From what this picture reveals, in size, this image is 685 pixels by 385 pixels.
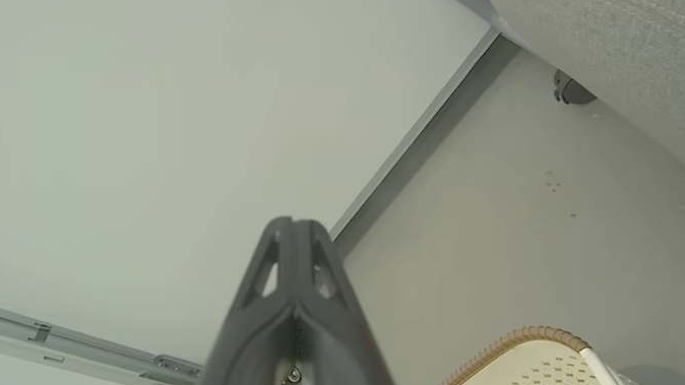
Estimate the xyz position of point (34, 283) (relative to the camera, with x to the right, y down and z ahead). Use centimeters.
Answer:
(-64.2, 18.8, 94.8)

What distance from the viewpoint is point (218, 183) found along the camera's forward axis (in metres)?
0.900

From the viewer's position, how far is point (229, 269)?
3.317 feet

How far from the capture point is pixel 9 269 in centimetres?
91.8

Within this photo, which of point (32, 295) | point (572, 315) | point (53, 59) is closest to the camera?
point (572, 315)

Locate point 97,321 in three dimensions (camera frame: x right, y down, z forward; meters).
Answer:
(-0.548, 0.288, 1.031)

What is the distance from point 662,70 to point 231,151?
693 millimetres

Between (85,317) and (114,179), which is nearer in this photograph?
(114,179)

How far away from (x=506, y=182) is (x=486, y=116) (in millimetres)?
155

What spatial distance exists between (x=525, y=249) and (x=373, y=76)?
363 millimetres

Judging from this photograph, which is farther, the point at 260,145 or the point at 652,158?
the point at 260,145

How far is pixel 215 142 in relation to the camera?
857 millimetres

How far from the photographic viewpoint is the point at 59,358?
93.7cm

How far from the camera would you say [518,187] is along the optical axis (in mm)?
771

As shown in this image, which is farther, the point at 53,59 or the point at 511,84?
the point at 511,84

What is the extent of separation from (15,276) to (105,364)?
26.5 centimetres

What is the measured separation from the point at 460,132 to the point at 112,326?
0.845 metres

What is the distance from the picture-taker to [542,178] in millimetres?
740

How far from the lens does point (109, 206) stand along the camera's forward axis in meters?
0.885

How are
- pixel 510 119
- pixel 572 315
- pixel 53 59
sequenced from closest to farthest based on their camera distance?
pixel 572 315, pixel 53 59, pixel 510 119

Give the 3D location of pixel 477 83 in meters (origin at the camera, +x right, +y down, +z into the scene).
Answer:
(0.238, -0.193, 0.936)

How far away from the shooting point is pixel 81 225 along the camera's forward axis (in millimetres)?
896

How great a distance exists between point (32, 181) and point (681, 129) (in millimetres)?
915
